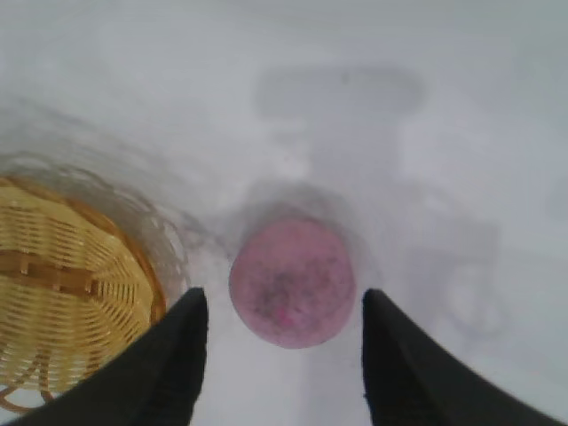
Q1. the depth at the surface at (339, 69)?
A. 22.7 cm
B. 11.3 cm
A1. A. 22.7 cm

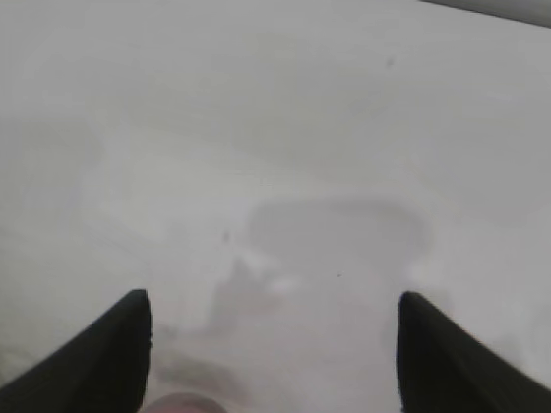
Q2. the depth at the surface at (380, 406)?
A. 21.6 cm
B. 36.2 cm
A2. A. 21.6 cm

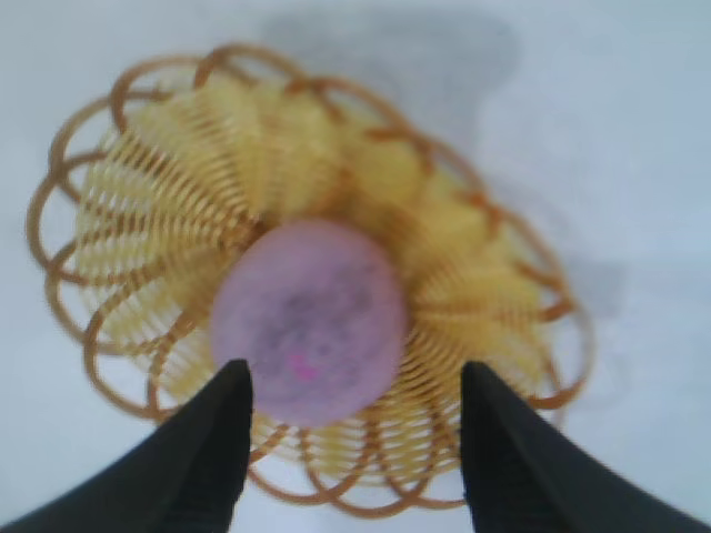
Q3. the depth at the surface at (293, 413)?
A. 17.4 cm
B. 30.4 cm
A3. A. 17.4 cm

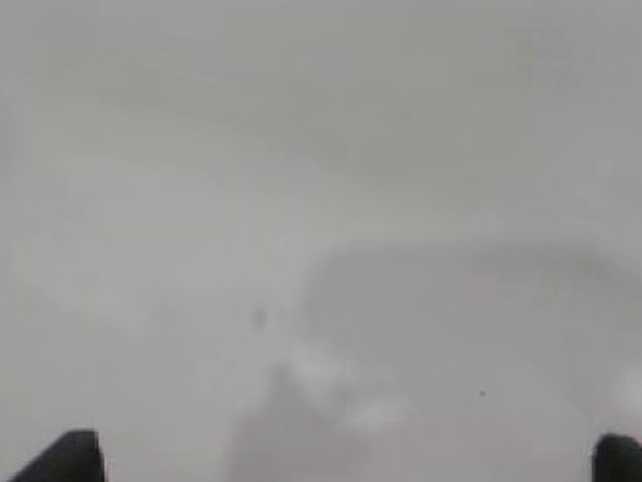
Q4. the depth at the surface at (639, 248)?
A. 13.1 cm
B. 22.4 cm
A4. B. 22.4 cm

